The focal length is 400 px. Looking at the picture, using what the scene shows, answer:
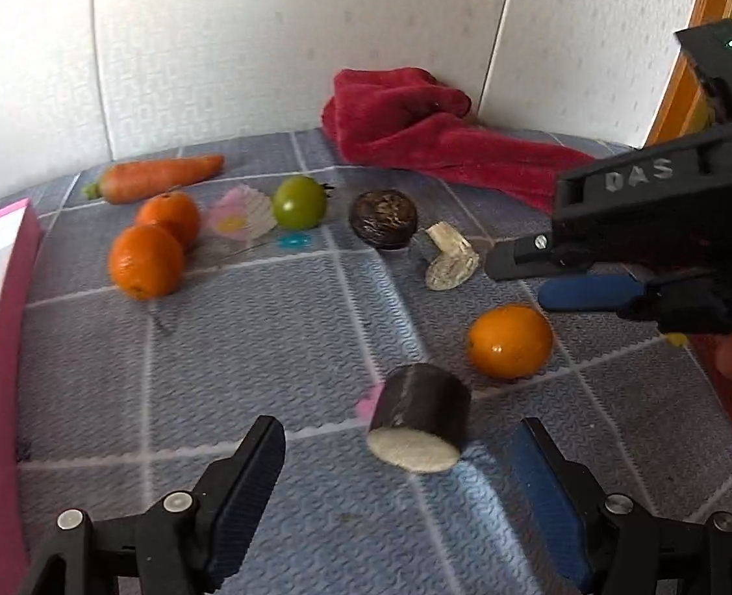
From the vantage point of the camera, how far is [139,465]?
0.13m

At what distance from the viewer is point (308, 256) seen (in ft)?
0.74

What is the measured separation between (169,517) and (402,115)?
0.29 metres

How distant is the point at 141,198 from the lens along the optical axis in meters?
0.26

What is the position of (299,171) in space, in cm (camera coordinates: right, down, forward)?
(-5.3, -9.9, 30.0)

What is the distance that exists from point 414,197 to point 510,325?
0.15 m

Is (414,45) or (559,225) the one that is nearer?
(559,225)

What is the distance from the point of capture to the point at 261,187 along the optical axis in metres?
0.28

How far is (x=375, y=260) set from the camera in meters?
0.23

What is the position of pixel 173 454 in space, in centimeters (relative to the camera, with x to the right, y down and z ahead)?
(-7.8, 6.1, 13.8)

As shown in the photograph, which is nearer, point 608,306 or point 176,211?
point 608,306

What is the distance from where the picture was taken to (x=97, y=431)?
0.454ft

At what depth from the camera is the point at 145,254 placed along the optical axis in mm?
174

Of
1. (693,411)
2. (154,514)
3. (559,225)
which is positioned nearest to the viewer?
(154,514)

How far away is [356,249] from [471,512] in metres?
0.16

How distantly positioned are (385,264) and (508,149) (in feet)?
0.46

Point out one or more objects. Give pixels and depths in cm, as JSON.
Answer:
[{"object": "desk", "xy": [284, 330], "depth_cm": 18.8}]

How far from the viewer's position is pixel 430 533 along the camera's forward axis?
12.6 centimetres
